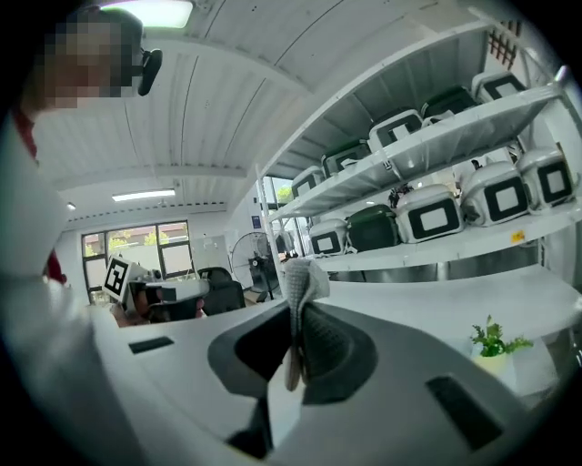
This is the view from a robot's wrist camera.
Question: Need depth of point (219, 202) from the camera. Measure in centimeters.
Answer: It's roughly 397.0 centimeters from the lens.

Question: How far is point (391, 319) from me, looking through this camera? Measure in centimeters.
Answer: About 58.1 centimeters from the camera.

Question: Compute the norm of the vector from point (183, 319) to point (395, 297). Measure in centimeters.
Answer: It comes to 112.0 centimeters.

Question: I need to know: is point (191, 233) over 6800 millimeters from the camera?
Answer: no

